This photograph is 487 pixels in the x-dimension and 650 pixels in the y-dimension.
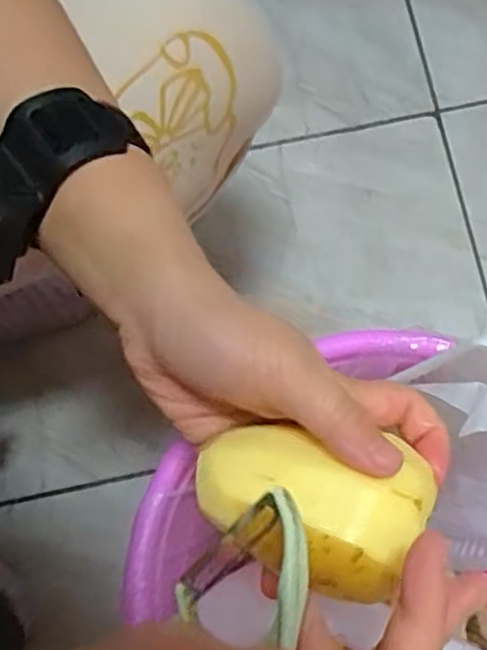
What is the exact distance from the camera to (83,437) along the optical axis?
25.72 inches

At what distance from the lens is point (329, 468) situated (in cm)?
24.9

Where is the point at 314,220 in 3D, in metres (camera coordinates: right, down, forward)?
(0.075, -0.104, 0.689)

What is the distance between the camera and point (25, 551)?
646 mm

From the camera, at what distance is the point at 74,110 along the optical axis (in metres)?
0.297

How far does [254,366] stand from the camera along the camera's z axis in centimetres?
25.1

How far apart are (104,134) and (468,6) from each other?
0.565 metres

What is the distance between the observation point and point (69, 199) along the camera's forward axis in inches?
11.37

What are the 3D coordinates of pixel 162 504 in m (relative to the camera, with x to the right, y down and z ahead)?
(-0.040, 0.094, 0.363)

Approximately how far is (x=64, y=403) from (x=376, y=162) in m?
0.380

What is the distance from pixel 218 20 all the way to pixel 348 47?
363mm

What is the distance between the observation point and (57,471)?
65.0 cm

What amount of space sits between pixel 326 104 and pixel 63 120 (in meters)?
0.470

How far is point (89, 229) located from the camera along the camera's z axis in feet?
0.936

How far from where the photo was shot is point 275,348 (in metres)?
0.249

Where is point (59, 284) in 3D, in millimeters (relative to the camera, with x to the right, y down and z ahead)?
(-159, -35, 653)

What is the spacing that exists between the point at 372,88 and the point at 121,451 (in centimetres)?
43.8

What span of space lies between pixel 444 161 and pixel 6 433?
0.493 metres
